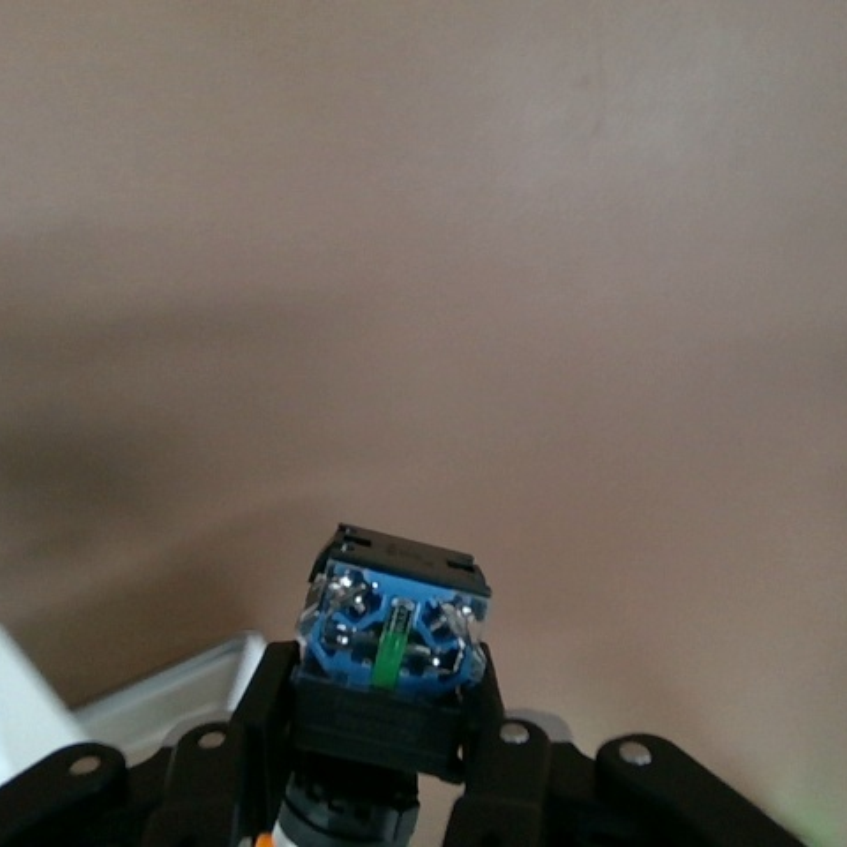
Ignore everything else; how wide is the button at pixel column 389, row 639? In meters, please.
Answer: 0.034 m.
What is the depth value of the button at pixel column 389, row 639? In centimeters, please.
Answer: 12.5 cm.
